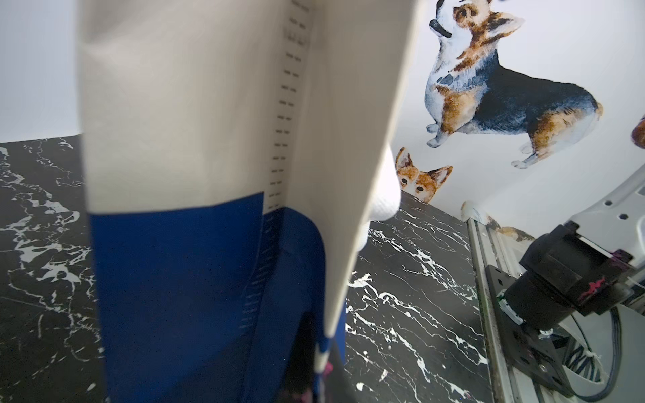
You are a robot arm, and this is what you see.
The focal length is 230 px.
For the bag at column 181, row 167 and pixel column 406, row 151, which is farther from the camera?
Pixel column 406, row 151.
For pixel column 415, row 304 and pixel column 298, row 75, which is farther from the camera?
Pixel column 415, row 304.
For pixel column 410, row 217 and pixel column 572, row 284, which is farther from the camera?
Pixel column 410, row 217.
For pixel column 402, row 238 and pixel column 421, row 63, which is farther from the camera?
Pixel column 421, row 63.
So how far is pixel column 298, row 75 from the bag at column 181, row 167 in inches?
1.6in.
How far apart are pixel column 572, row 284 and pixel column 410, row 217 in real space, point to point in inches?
10.7in.
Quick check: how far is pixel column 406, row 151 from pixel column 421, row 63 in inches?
8.2in.
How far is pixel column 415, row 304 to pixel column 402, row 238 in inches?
5.6in.
